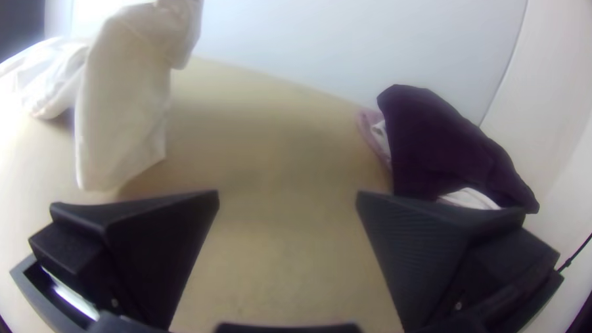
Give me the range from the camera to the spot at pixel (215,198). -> It's roughly 105 mm from the lens.
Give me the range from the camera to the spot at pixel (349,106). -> It's roughly 483 mm from the lens.
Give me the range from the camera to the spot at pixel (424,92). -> It's roughly 297 mm from the lens.
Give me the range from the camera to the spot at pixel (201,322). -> It's roughly 124 mm from the lens.
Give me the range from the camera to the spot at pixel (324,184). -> It's roughly 272 mm from the lens.
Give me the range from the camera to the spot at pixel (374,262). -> It's roughly 206 mm from the lens.
